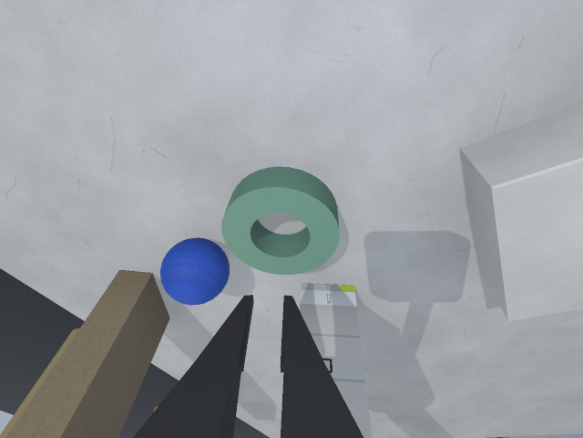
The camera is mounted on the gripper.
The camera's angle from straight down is 40 degrees.
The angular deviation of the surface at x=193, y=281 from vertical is 53 degrees.
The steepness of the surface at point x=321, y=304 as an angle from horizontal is 90 degrees.
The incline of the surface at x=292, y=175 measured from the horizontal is 90 degrees.
